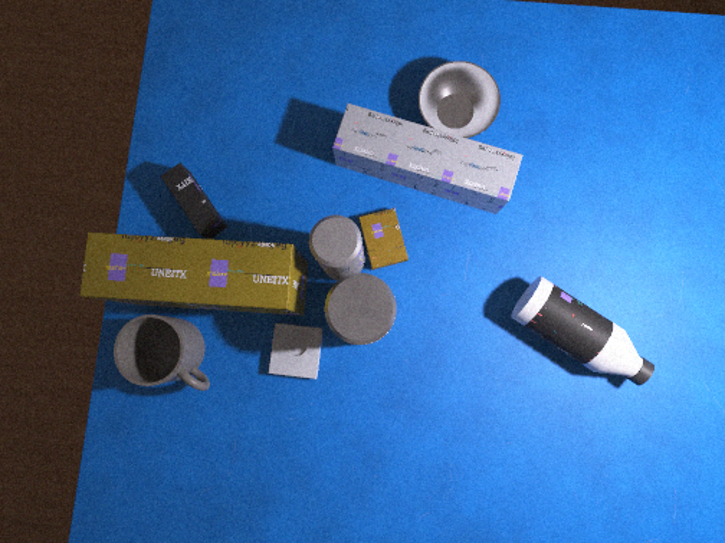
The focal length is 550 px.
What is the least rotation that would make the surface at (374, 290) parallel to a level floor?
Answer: 1°
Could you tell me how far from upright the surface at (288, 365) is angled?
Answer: 90°
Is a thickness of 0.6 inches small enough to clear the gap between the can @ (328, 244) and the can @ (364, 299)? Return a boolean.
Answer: false
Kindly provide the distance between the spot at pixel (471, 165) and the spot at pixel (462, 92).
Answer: 5.1 inches
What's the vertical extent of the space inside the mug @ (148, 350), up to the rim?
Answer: 2.8 inches
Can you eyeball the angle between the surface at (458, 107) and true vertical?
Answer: 90°
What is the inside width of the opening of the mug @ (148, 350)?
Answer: 2.8 inches
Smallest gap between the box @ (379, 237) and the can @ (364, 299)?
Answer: 0.7 inches
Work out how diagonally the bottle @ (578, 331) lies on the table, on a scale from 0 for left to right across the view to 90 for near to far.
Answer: 34°
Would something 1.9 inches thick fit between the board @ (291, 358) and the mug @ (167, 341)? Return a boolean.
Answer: true
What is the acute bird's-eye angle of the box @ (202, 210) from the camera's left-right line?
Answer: 55°
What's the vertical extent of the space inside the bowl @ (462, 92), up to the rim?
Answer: 1.3 inches
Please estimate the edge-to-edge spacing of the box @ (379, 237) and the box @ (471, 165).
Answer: 1.3 inches
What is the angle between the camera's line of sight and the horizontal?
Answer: 82°
